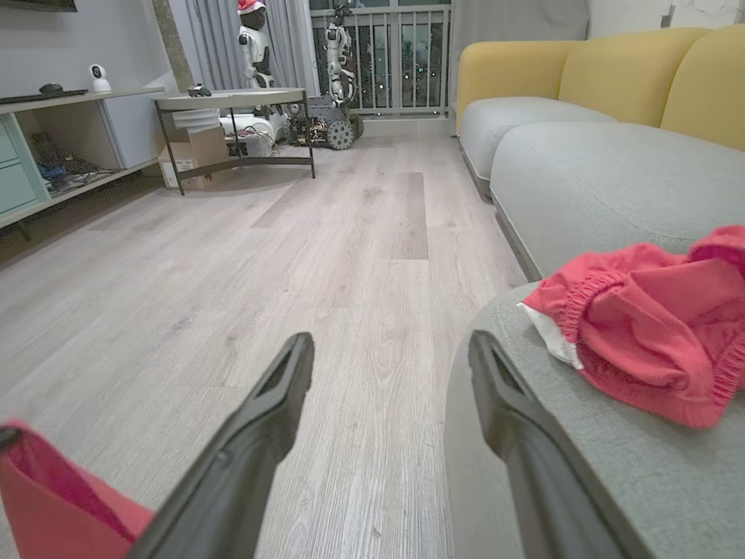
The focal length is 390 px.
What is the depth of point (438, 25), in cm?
339.5
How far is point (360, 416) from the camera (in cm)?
73.4
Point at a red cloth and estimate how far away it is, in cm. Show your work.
Position in the image: (664, 315)
Opposite edges: (641, 244), (734, 394)
Size in the image = √((734 - 641)² + (394 - 244)²) = 176 px
Real size ≈ 12.4 cm
Distance = focal length · real size / size in the image = 390 · 12.4 / 176 = 27.5 cm
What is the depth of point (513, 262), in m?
1.268
